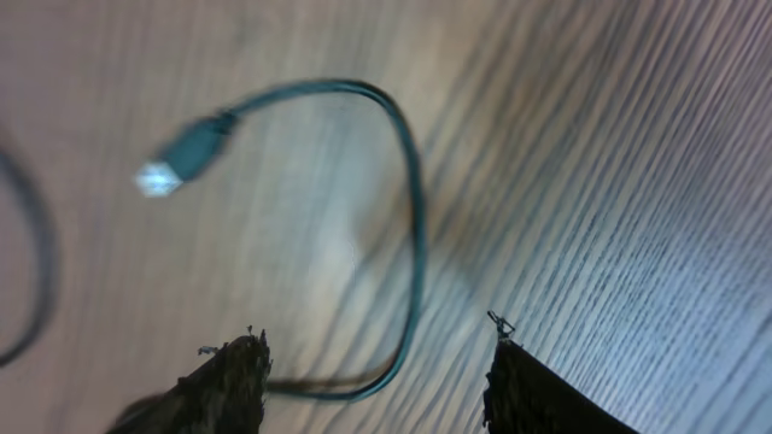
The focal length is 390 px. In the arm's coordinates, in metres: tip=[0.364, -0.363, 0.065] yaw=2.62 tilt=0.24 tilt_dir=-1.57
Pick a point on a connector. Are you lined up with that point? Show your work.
Connector: pixel (183, 158)
Going straight down, the gripper lands at: (403, 263)
Error right in the image ≈ -0.094 m
Error up in the image ≈ 0.042 m
Image right, in the arm's axes = (cos(yaw), sin(yaw)) = (cos(2.62), sin(2.62)) = (-0.867, 0.498)
Image up, in the arm's axes = (-sin(yaw), cos(yaw)) = (-0.498, -0.867)
Move = error right × image right + error up × image up = -0.094 × (-0.867, 0.498) + 0.042 × (-0.498, -0.867) = (0.061, -0.083) m
Target = tip + move = (0.364, -0.363) + (0.061, -0.083) = (0.425, -0.446) m
Distance to move = √(0.061² + (-0.083)²) = 0.103 m
Lined up (within 0.02 m)? 0.103 ≥ 0.02, so no
